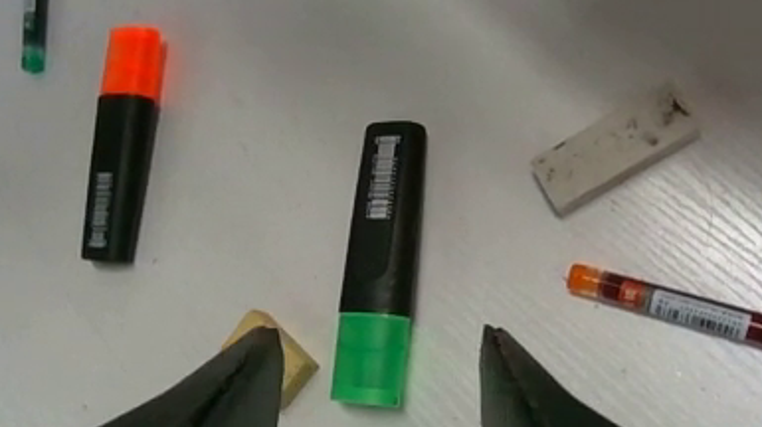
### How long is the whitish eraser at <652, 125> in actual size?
5.3 cm.

